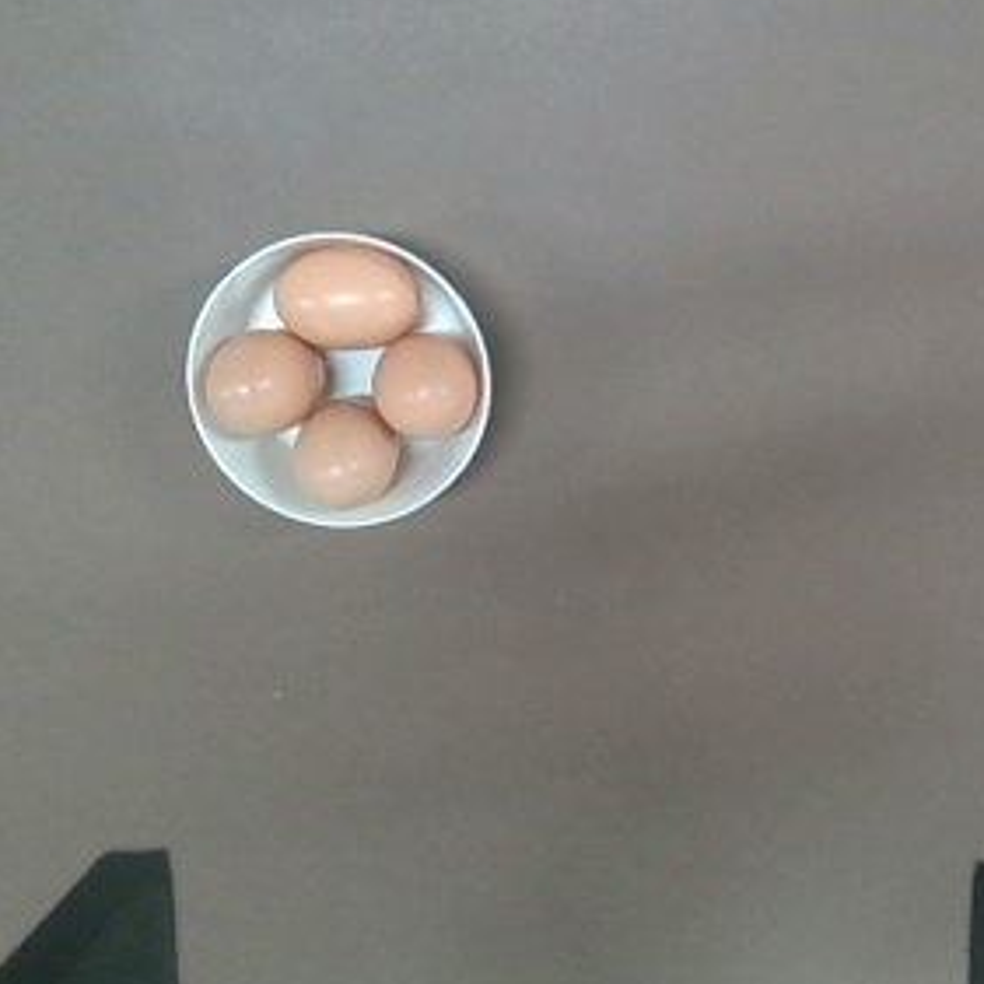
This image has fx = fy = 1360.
- If the white bowl seen at (239, 302) were pushed sideways toward the image's middle, would it go left or right?
- right
- Which way should the camera pan to bring the egg seen at (341, 295) to the middle of the frame: left or right?
- left
- Suppose the robot's fingers can barely span the white bowl seen at (239, 302). Would they span the egg seen at (341, 295)?
- yes
- Would a sleeve tailored to the egg seen at (341, 295) be too loose on the white bowl seen at (239, 302)?
- no
- Would a gripper entering from the right border of the photo reach the egg seen at (341, 295) sooner than one entering from the left border?
- no
